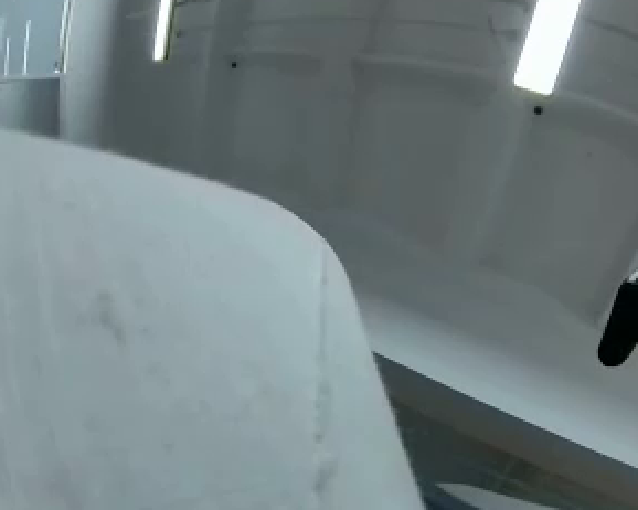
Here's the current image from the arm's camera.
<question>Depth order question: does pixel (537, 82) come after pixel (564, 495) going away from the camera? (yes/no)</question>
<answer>no</answer>
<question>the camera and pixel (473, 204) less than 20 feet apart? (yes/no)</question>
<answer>yes</answer>
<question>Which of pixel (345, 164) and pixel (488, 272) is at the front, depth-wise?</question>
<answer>pixel (488, 272)</answer>
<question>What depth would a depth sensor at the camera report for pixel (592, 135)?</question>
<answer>roughly 5.5 feet</answer>
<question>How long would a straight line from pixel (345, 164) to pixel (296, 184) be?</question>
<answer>roughly 1.9 feet</answer>
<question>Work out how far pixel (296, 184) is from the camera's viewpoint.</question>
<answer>roughly 10.9 feet</answer>
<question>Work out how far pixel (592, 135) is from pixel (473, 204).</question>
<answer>roughly 3.2 feet</answer>
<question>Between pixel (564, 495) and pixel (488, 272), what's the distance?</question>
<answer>roughly 7.3 feet</answer>
